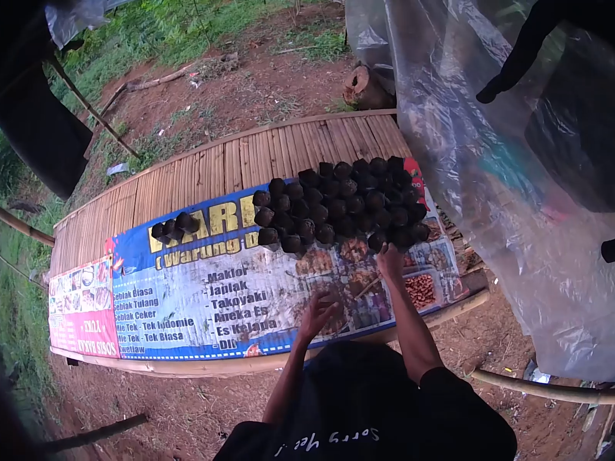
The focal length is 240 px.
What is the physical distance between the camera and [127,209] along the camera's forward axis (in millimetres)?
895

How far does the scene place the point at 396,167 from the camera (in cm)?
73.8

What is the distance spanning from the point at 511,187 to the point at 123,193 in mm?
1797

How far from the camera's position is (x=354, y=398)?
0.310 m

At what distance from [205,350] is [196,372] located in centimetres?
9.9

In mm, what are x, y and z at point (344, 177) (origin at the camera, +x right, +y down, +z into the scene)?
(120, -174, 753)

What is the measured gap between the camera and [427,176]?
3.229 ft

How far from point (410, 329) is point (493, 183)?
76.9 centimetres

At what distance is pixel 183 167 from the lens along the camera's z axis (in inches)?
36.34

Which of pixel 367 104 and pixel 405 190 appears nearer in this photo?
pixel 405 190

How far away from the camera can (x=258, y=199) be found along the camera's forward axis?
2.418 feet

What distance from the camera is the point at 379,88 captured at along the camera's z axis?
3.273ft

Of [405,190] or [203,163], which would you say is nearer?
[405,190]

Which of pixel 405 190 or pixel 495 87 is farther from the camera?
pixel 405 190

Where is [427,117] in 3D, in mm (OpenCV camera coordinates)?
(477, -466, 786)

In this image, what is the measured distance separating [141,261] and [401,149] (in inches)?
45.37

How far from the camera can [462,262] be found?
1349 millimetres

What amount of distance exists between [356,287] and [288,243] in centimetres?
24.3

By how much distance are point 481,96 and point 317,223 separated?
1.927 ft

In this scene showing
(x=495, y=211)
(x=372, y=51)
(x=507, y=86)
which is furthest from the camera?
(x=372, y=51)

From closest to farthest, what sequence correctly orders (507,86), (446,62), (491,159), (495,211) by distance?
1. (507,86)
2. (446,62)
3. (491,159)
4. (495,211)

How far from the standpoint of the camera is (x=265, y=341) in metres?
0.662

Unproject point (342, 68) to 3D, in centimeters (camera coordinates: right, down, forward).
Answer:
(42.2, -221.4, 263.0)
